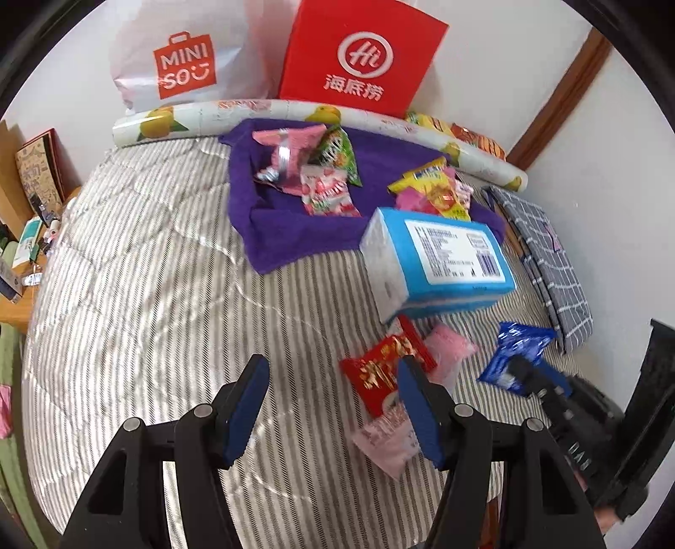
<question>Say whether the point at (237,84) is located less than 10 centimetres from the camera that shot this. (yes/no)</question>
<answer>no</answer>
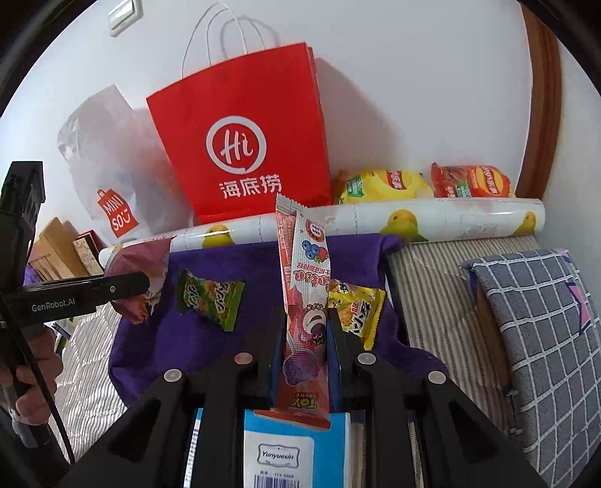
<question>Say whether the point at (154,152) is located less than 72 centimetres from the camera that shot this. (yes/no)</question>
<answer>yes</answer>
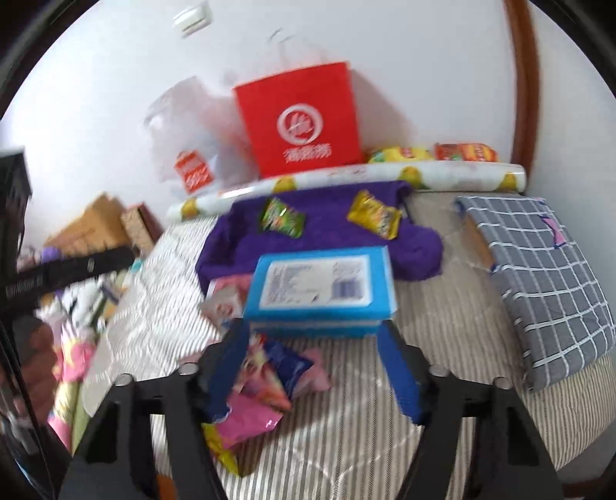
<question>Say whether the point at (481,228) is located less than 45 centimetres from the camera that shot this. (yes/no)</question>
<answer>yes</answer>
